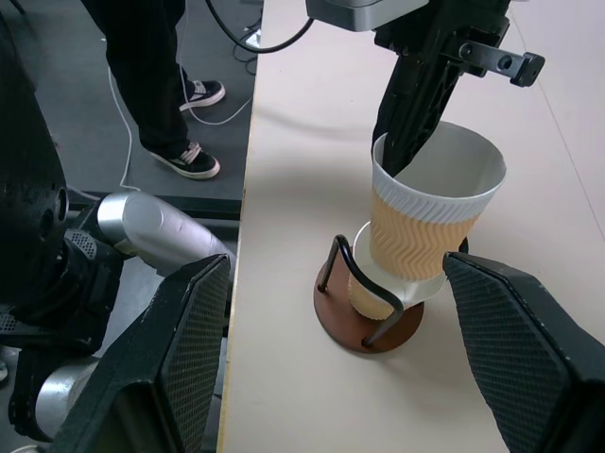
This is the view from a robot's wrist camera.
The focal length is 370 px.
Operator: Estimate the distance between the camera and the surface at (309, 236). Give it in inches. Digits only.
Robot: 14.8
Operator: Estimate the distance between the camera and the surface at (364, 412). Give it in inches. Digits only.
Robot: 11.8
Operator: Estimate the distance between the camera and the surface at (287, 130). Give it in inches. Digits only.
Robot: 17.5
Operator: Estimate the distance between the camera and the surface at (309, 227). Give it in inches. Digits only.
Robot: 15.0
Operator: Estimate the distance between the camera and the surface at (176, 90). Give it in inches. Digits only.
Robot: 39.9
Operator: Estimate the distance between the camera and the surface at (364, 272). Give it in inches. Digits only.
Robot: 10.5
Operator: What's the camera depth reading for the surface at (282, 121) (inches)? Digits only.
Robot: 17.8
